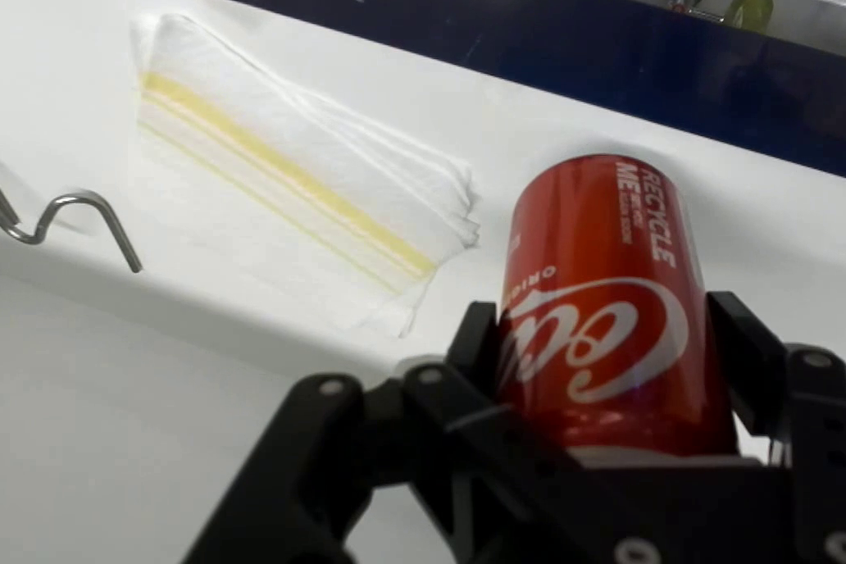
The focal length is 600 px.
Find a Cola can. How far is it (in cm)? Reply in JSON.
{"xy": [607, 368], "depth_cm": 12.8}
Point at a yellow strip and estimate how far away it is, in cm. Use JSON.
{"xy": [163, 85], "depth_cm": 25.0}
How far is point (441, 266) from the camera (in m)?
0.291
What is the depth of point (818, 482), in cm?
8.1
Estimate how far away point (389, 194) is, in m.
0.261
